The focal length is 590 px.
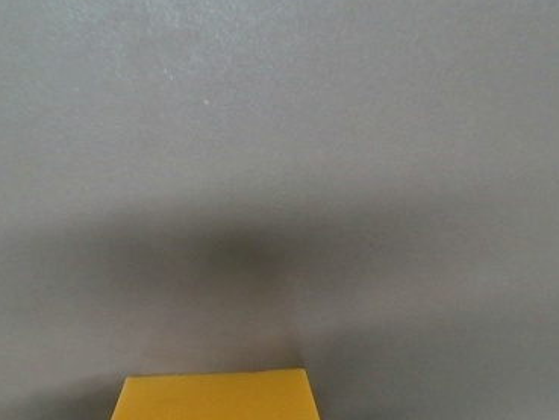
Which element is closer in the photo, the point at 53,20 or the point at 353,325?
the point at 53,20

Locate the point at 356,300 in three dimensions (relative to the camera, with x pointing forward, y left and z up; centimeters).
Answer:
(19.9, -2.6, -3.1)

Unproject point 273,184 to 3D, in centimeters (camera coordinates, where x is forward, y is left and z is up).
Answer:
(18.9, 0.2, 0.8)

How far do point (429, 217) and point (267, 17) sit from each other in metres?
0.083

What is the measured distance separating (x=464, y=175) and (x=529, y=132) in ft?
0.082

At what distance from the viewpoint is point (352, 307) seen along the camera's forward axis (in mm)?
199

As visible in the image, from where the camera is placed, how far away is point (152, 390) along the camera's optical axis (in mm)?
187

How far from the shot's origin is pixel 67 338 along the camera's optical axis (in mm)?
190

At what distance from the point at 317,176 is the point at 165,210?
0.163 feet

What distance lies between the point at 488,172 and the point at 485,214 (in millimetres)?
14

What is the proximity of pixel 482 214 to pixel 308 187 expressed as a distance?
59 mm

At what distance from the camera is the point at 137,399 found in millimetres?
182

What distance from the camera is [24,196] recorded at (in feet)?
0.594

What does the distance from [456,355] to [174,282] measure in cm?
10.0

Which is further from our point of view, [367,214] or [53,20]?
[367,214]

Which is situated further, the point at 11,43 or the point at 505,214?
the point at 505,214

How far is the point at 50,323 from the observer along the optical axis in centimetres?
18.9

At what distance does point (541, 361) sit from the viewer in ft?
0.689

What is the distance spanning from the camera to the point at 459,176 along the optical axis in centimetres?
19.6

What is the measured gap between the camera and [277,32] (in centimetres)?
18.2

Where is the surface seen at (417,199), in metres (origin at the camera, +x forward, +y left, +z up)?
(0.195, -0.045, 0.003)
